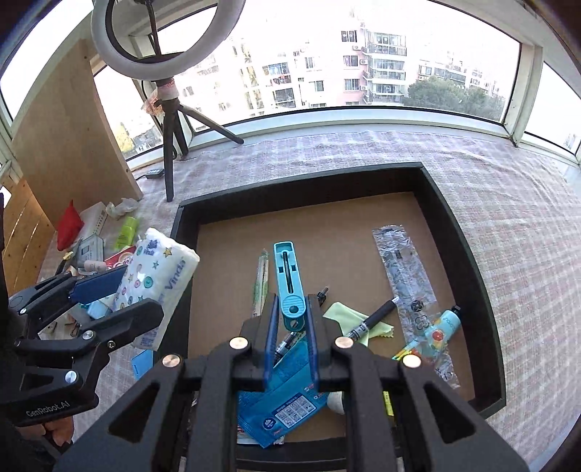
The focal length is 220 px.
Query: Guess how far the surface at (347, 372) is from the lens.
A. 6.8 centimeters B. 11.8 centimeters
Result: A.
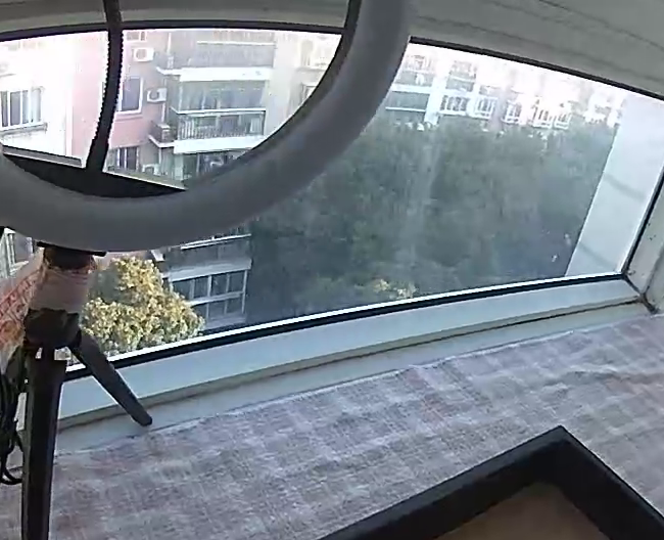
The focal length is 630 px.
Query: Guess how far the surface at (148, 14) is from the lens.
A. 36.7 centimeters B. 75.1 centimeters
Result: A.
